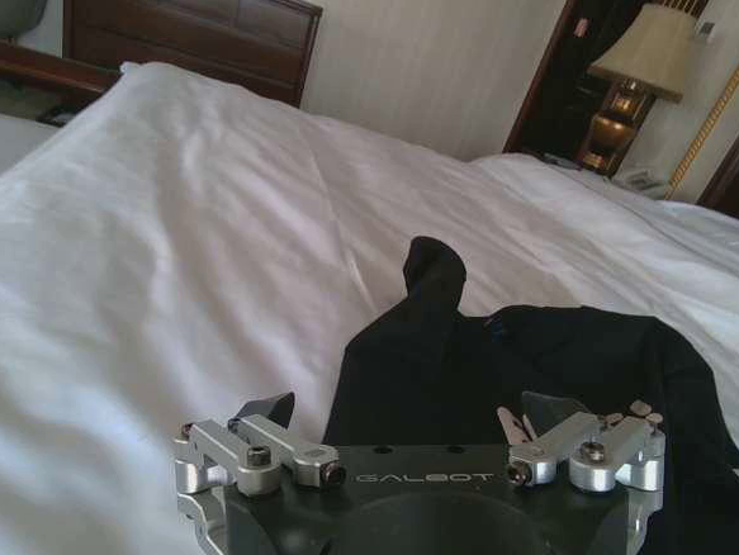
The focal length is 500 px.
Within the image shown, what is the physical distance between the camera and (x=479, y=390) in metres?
0.44

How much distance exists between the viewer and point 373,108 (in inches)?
130.20

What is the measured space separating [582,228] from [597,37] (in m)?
2.62

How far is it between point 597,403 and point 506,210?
62.2 cm

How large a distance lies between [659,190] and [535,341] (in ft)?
6.30

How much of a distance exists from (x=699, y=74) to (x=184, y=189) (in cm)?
242.3

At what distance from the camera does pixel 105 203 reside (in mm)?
549

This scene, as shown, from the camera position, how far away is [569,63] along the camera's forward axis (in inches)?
128.06

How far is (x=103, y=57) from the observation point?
2.45 m

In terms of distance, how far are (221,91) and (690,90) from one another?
6.915 ft

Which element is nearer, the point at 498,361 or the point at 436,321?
the point at 436,321

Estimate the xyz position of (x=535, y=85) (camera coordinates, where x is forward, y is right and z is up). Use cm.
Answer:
(333.9, 111.6, 128.9)

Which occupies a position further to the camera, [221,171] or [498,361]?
[221,171]

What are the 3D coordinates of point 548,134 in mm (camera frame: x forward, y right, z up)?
(3444, 1241, 989)

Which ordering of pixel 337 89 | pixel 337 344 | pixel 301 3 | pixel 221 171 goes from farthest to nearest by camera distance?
pixel 337 89 > pixel 301 3 > pixel 221 171 > pixel 337 344

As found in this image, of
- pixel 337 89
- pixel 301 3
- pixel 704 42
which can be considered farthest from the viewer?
pixel 337 89

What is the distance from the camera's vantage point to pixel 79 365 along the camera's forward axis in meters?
0.33

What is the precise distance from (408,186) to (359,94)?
250.9cm

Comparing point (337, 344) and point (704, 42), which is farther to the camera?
point (704, 42)

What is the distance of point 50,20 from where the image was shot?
103.17 inches

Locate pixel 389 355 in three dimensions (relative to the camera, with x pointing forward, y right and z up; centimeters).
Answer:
(40.0, 1.6, -6.3)

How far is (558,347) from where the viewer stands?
522 millimetres

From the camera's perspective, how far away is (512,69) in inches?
132.43
